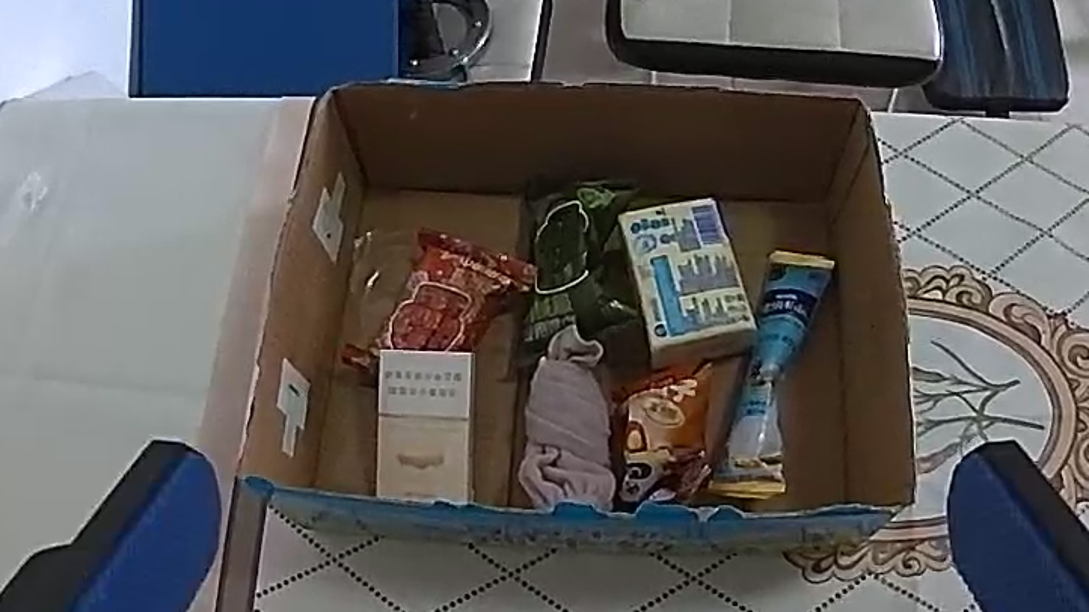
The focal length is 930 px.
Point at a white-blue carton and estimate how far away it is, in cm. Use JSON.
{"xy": [684, 281], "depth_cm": 53.9}
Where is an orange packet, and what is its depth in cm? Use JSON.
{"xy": [661, 428], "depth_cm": 49.0}
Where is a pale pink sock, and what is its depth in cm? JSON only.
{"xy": [573, 421], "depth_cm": 50.3}
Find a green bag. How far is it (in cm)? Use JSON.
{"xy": [578, 272], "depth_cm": 54.2}
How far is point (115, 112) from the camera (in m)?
0.692
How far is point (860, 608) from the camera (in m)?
0.481
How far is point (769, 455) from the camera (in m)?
0.494
